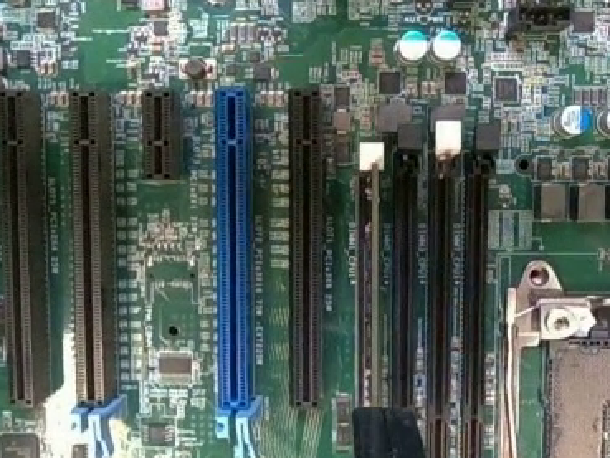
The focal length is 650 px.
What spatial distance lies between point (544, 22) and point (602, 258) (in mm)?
69

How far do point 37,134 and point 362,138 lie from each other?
94 millimetres

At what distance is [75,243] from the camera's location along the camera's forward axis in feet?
0.624

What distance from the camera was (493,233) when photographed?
18.6 centimetres

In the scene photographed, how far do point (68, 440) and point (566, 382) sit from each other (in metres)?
0.149

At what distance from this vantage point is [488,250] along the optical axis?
0.186 metres

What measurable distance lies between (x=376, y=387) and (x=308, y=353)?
2.3cm

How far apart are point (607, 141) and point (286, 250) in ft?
0.320

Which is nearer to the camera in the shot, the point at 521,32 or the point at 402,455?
the point at 402,455

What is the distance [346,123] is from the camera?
0.186m

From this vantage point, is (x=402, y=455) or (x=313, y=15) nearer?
(x=402, y=455)

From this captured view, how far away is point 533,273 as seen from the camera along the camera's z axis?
186 mm

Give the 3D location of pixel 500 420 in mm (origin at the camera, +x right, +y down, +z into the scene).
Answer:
(57, 56, 188)

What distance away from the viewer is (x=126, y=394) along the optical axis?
0.197m

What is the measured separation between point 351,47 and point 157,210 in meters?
0.073

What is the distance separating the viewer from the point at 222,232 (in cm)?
18.5

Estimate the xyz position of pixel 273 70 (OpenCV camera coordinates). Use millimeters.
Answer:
(-9, -46, 188)

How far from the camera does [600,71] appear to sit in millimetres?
181

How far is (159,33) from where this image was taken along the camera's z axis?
0.620ft

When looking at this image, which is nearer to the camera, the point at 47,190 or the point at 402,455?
the point at 402,455

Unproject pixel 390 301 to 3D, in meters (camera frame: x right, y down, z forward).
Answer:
(0.025, 0.021, 0.187)
